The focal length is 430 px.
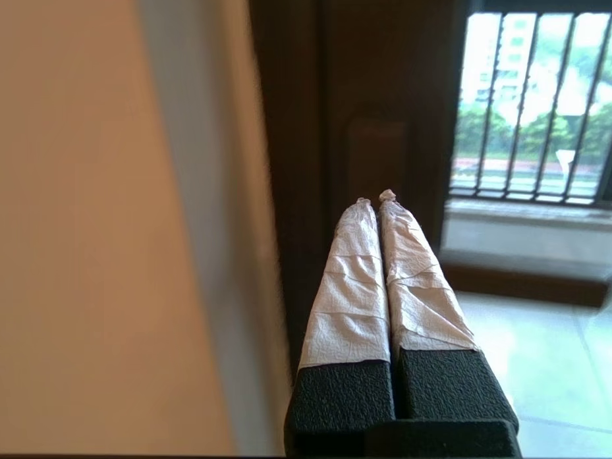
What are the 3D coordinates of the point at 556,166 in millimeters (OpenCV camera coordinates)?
(1150, -290, 1867)

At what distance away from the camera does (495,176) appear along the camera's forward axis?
1.992 metres

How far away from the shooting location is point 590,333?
156.6 cm

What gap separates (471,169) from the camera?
202.0cm

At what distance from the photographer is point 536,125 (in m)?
1.821

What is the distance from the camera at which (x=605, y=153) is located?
176.4 cm

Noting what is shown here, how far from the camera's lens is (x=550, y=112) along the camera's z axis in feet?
5.820

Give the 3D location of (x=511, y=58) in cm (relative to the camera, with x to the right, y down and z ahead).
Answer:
(85.9, -71.5, 172.4)

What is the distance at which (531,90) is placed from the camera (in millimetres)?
1757

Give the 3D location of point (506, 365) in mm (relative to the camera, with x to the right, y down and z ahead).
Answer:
(733, 500, 1493)

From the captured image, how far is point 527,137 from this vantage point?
1.859m

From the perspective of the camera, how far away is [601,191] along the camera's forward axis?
1.827m
